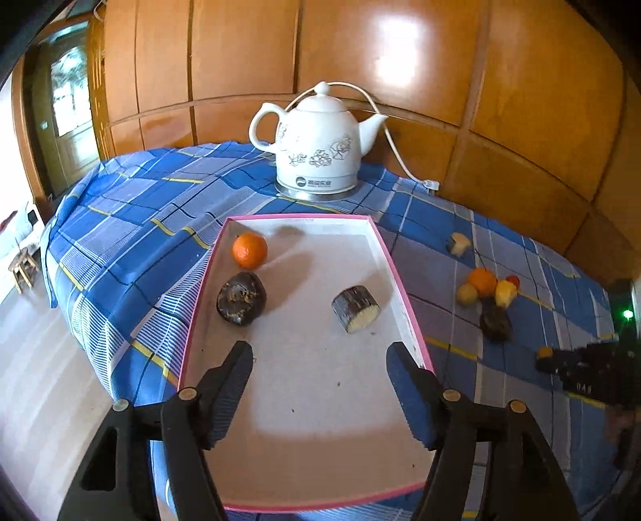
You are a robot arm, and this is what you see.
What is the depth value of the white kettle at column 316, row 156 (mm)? 338 mm
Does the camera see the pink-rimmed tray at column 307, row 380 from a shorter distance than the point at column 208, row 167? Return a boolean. true
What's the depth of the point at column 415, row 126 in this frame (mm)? 411 mm
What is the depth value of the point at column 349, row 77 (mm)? 388 mm
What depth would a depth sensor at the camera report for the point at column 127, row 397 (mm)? 158 mm
